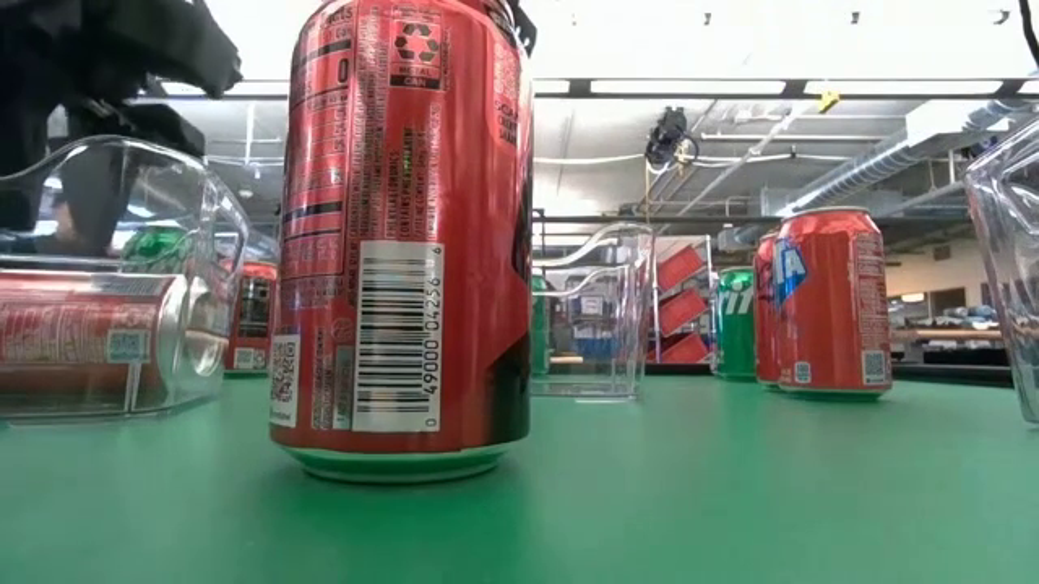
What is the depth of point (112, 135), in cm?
31.2
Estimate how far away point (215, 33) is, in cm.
28.4
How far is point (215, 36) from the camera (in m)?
0.284
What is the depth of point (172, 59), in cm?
27.7
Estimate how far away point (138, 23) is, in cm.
26.4
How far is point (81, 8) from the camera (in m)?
0.258
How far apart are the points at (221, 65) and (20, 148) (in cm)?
10.3
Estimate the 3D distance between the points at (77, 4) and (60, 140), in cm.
9.0
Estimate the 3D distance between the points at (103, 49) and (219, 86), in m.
0.054
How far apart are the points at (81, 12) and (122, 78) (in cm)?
4.6
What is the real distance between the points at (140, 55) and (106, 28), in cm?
2.2
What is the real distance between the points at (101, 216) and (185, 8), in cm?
12.6
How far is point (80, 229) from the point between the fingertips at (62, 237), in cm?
2.7
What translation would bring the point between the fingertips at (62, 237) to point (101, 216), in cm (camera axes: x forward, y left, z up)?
2.7, 0.1, 1.5
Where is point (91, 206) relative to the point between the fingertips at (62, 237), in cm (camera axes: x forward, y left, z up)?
2.7, 0.7, 2.0
